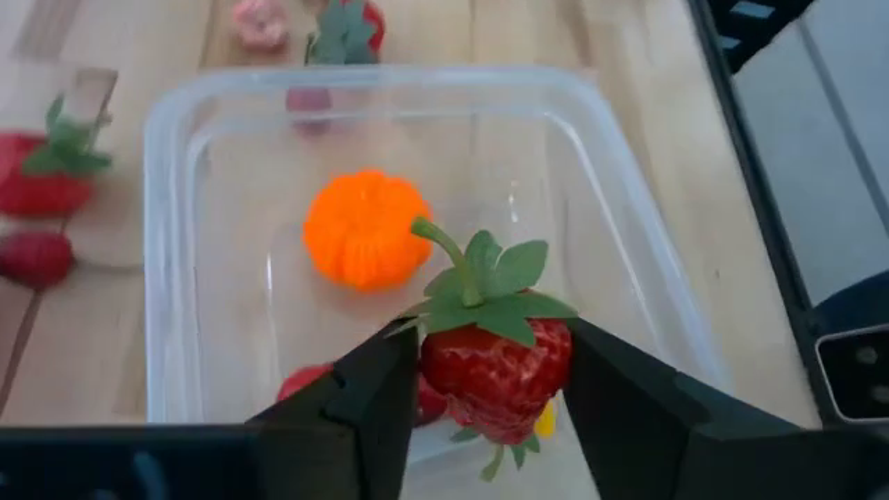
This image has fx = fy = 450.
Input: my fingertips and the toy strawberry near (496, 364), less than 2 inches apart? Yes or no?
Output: yes
